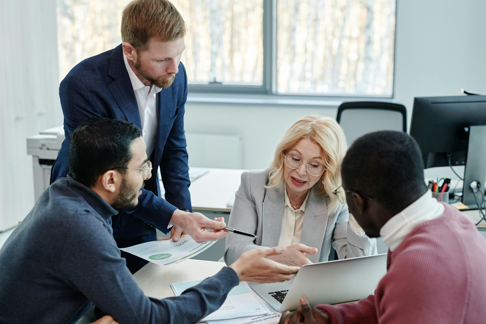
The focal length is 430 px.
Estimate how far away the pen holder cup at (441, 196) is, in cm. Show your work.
Edge pixels: (432, 196), (448, 196)
True size: about 8.6 cm
Size in pixels = 448 - 432 = 16 px
Distance from the camera = focal length * true size / size in pixels = 430 * 8.6 / 16 = 231.1 cm
